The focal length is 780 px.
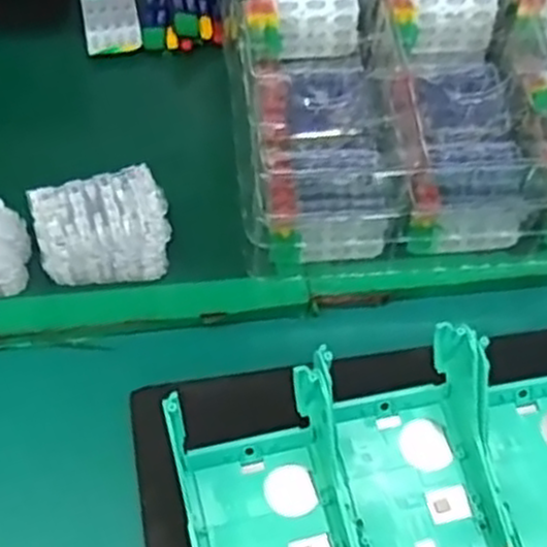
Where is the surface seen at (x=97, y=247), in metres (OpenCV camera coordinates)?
(-0.094, -0.012, 0.426)

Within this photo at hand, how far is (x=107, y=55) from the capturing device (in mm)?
547

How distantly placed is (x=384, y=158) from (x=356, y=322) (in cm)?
10.1

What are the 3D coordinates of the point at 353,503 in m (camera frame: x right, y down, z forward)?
(0.041, 0.117, 0.385)

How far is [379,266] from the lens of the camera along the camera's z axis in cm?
45.6

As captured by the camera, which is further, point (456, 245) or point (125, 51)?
point (125, 51)

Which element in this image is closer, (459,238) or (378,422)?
(378,422)

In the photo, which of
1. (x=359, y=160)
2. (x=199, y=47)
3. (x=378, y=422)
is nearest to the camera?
(x=378, y=422)

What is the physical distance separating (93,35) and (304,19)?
0.495 feet

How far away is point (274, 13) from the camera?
1.589ft

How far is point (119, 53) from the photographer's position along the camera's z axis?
54.7 cm

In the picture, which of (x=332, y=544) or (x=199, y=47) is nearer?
(x=332, y=544)

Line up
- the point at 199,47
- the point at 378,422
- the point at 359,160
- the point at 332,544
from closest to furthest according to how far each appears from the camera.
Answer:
1. the point at 332,544
2. the point at 378,422
3. the point at 359,160
4. the point at 199,47

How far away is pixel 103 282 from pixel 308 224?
0.121 metres

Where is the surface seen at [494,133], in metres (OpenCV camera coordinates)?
(0.129, -0.079, 0.471)

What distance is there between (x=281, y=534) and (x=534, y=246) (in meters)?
0.225

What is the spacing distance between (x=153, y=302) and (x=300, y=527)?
0.154 meters

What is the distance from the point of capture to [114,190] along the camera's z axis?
1.411ft

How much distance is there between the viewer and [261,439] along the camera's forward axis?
40.1 cm

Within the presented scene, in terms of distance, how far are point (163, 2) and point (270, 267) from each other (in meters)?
0.214

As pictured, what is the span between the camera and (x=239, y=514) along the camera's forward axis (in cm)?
38.1

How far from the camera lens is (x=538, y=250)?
466 millimetres

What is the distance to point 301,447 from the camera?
39.9 cm
